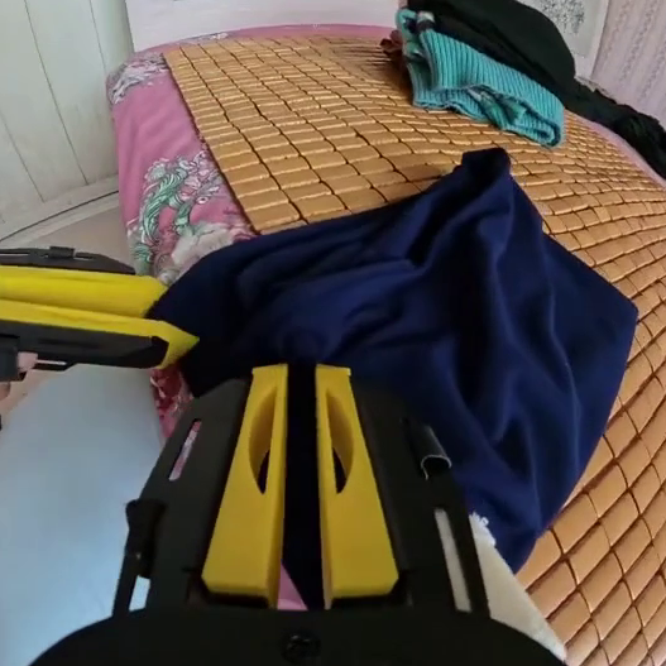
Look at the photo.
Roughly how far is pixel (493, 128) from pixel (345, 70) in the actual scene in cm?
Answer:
Straight line: 27.8 centimeters.
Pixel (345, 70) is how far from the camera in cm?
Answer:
Roughly 54.5 centimeters from the viewpoint.
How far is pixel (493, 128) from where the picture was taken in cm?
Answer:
Close to 46.6 centimeters.
